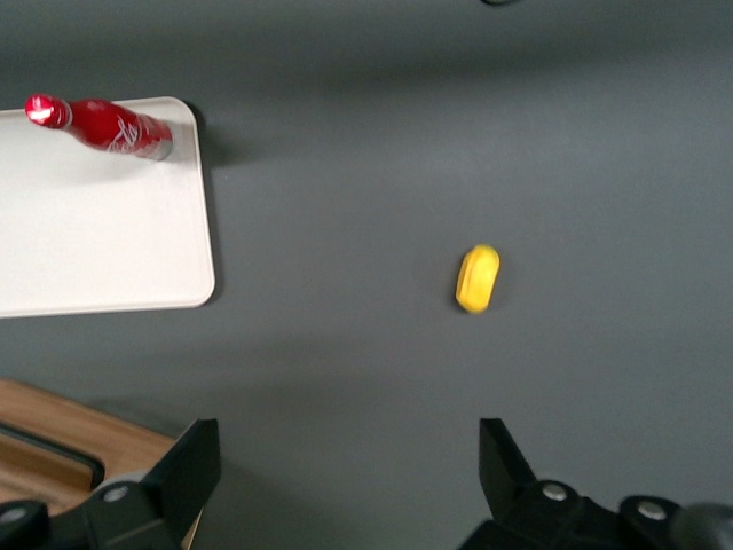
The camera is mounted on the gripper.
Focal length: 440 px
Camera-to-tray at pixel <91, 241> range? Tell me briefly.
About 58.7 cm.

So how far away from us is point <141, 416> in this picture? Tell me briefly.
62.3 cm.

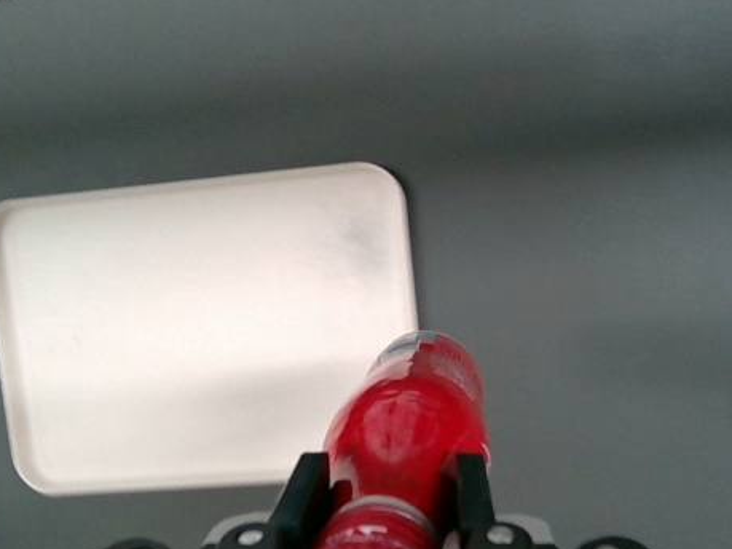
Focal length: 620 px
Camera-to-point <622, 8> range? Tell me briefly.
About 48.2 cm.

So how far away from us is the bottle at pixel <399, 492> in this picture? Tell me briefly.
13.8 cm.

